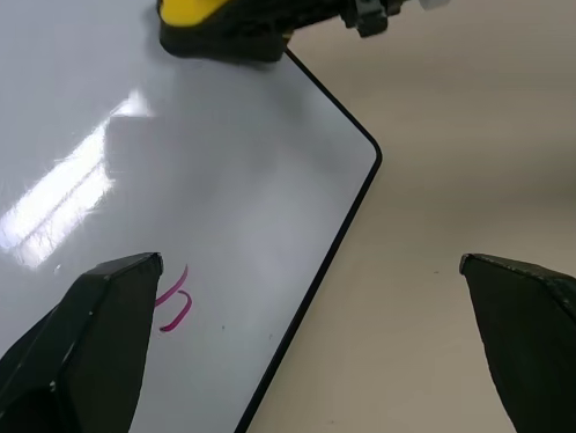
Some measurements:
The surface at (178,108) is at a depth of 0.216 m.
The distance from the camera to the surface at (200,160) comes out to 0.214 m.
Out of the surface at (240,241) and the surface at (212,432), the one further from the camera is the surface at (240,241).
